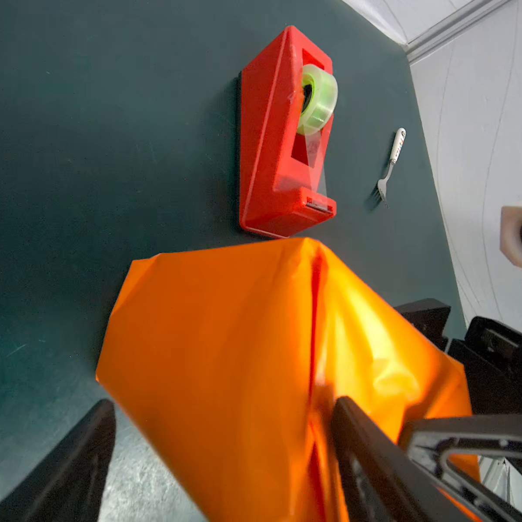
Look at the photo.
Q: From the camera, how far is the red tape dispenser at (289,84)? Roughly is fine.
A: Around 23 centimeters.
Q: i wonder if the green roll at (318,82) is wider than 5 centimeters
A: No
